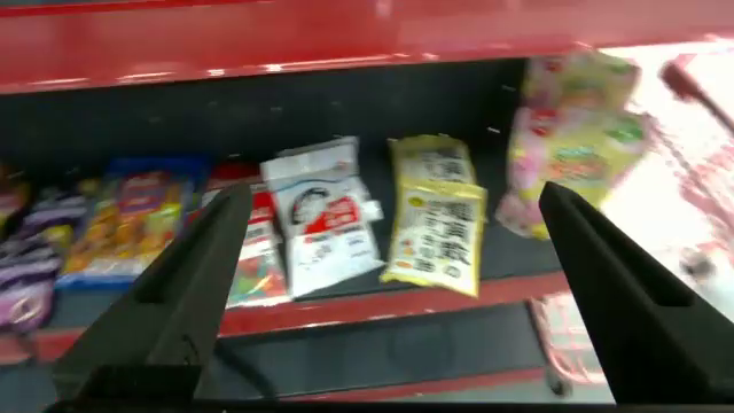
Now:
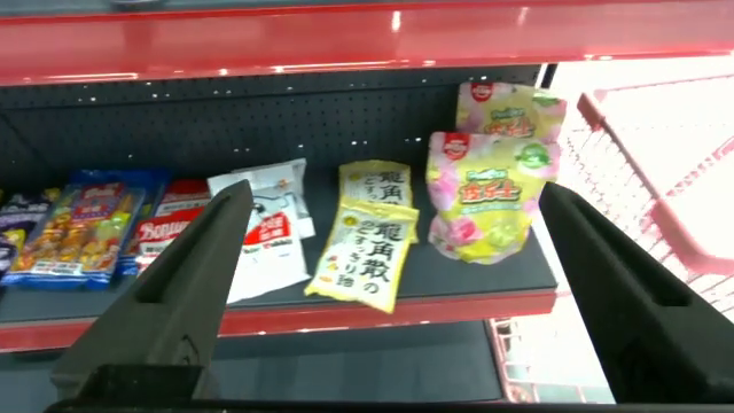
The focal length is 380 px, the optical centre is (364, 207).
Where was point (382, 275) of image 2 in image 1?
[461, 258]
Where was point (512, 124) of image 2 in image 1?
[586, 96]
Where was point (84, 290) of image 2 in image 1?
hidden
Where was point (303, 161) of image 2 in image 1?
[353, 139]
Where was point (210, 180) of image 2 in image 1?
[262, 165]
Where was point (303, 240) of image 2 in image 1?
[373, 224]
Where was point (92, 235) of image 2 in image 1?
[143, 229]
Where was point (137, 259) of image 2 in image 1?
hidden
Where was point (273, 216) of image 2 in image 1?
[338, 200]
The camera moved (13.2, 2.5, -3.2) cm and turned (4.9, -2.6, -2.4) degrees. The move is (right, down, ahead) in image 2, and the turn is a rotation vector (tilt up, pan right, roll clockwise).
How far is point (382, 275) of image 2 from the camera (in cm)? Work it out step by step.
In image 1: (461, 258)
Lens distortion: small
Corrected for the turn = (461, 258) rotated by (-4.9, 2.6, 2.4) degrees = (478, 297)
Shift in x = 478 − 382 = 96 px
Pixels from centre = 478 − 364 = 114 px
Depth = (focal length × move right − pixels from centre × move ahead) ÷ shift = (380 × 13.2 − 114 × (-3.2)) ÷ 96 = (5016 − (-364.8)) ÷ 96 = 5380.8 ÷ 96 = 56.1 cm
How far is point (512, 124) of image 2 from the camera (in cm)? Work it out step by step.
In image 1: (586, 96)
Lens distortion: small
Corrected for the turn = (586, 96) rotated by (-4.9, 2.6, 2.4) degrees = (609, 138)
Shift in x = 609 − 512 = 97 px
Pixels from centre = 609 − 364 = 245 px
Depth = (focal length × move right − pixels from centre × move ahead) ÷ shift = (380 × 13.2 − 245 × (-3.2)) ÷ 97 = (5016 − (-784)) ÷ 97 = 5800 ÷ 97 = 59.8 cm
